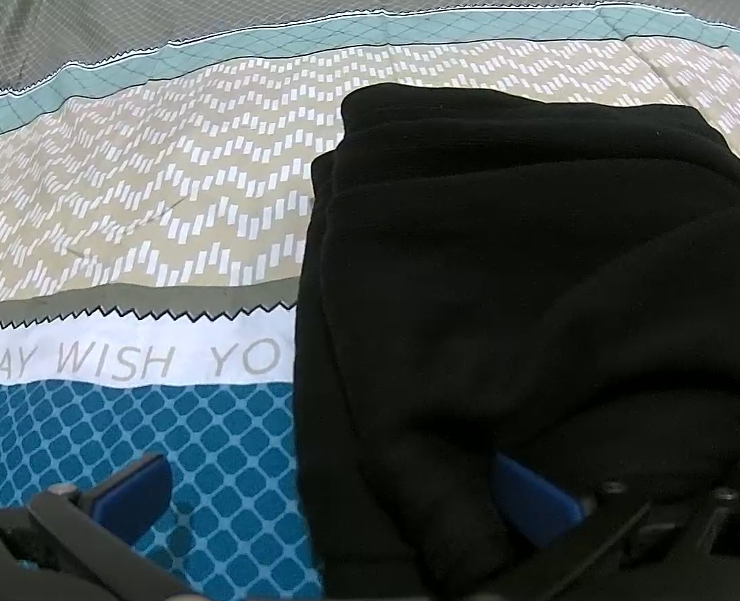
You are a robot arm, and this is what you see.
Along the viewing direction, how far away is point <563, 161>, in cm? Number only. 16.6
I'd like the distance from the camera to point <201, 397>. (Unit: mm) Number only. 203
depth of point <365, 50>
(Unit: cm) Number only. 41.1
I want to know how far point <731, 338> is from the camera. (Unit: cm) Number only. 13.2
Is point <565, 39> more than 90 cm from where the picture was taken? No.
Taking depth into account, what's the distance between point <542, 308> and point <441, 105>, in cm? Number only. 9.3
